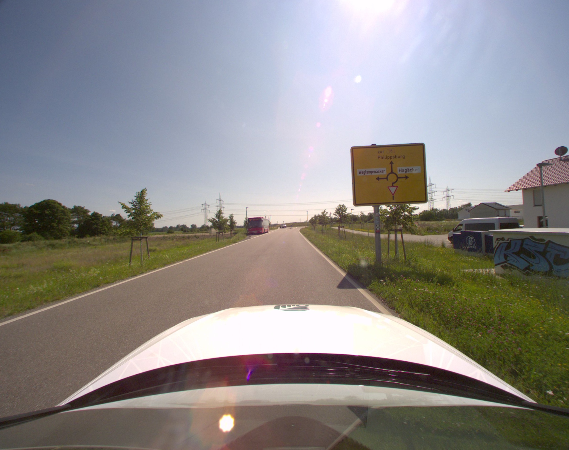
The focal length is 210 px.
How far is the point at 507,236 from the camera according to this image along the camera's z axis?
8517mm

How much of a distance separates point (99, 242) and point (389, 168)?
2824 inches

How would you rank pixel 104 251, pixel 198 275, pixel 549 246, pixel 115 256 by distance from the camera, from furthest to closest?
pixel 104 251 → pixel 115 256 → pixel 549 246 → pixel 198 275

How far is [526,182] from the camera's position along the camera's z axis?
20844 mm

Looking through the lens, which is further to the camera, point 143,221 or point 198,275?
point 143,221

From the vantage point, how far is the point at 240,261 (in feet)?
29.3

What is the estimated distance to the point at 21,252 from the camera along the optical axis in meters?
38.9

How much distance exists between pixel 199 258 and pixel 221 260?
1442mm

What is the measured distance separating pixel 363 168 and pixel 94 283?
9.69m

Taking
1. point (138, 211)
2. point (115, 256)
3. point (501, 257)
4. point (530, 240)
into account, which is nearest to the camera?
point (530, 240)

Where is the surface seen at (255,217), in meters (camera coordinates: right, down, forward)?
(-5.73, -1.07, 37.40)

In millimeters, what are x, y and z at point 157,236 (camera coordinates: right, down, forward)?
(-43072, 4263, 70278)

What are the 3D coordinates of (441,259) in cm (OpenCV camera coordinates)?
(860, 199, 1197)

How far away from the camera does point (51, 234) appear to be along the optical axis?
63.8 meters

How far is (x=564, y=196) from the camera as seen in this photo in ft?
60.5

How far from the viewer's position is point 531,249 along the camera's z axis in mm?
7701

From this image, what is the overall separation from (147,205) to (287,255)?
7718 mm

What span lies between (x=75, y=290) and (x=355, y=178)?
9.50 m

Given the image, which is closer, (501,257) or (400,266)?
(400,266)

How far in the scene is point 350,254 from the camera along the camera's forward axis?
918 cm

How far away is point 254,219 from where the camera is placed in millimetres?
37450

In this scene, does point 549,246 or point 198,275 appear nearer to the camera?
point 198,275

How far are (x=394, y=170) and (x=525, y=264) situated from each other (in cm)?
580
